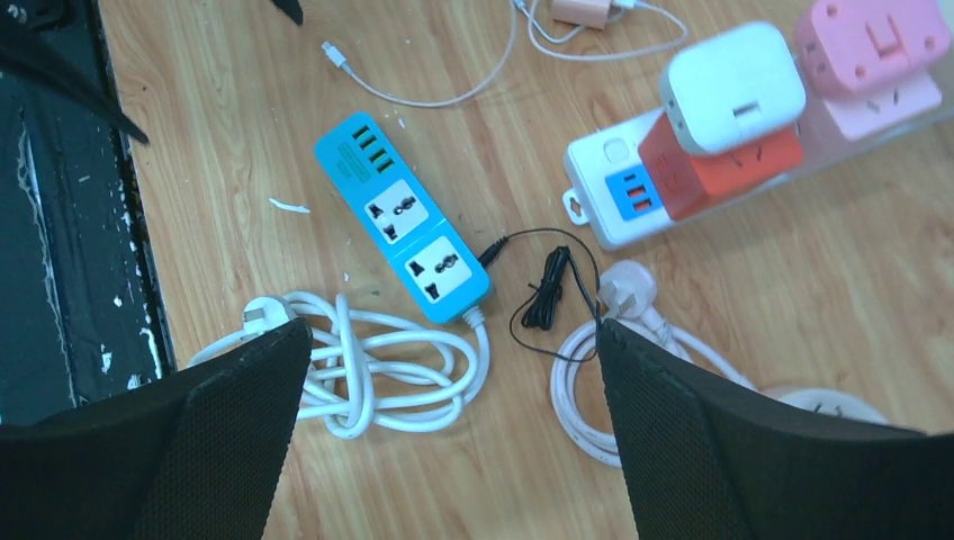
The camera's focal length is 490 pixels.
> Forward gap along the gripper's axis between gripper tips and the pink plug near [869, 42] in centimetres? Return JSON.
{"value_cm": 17.4}
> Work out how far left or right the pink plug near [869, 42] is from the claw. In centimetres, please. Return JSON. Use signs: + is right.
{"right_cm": 21.5}
